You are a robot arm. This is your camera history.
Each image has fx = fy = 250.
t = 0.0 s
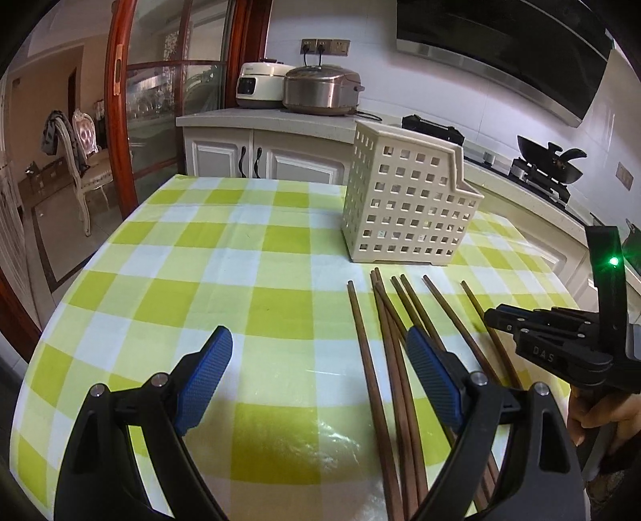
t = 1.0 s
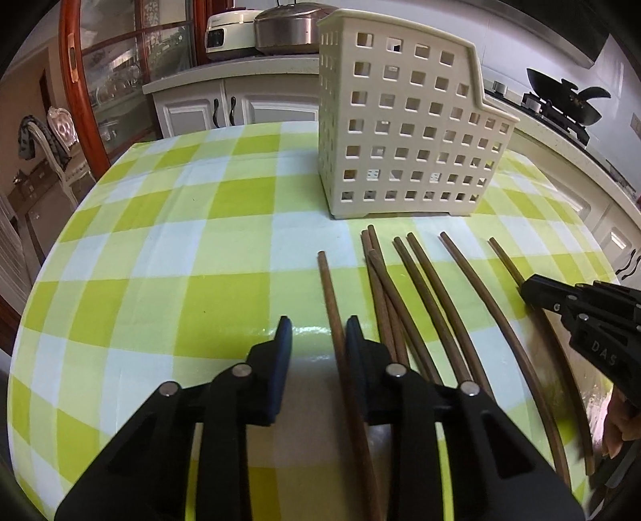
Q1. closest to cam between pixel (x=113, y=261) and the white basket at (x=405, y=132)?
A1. The white basket at (x=405, y=132).

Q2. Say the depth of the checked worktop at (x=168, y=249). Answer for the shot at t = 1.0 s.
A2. Around 166 mm.

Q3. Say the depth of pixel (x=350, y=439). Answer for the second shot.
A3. Around 95 mm.

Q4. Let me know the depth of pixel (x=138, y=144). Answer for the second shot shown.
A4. Around 324 mm.

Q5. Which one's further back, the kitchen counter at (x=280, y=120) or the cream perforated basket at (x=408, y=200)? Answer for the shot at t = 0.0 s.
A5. The kitchen counter.

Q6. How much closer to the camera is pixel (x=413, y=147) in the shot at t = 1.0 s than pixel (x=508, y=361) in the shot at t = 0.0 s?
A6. 40 mm.

